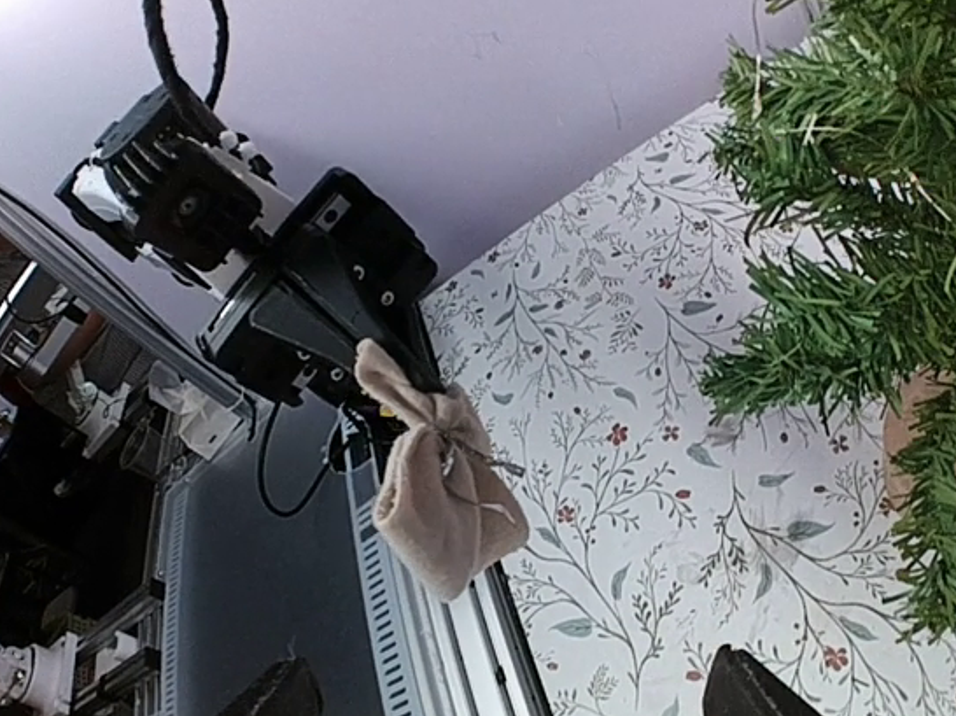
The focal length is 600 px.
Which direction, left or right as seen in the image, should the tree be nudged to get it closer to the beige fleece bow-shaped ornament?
left
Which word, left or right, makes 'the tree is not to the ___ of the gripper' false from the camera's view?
right
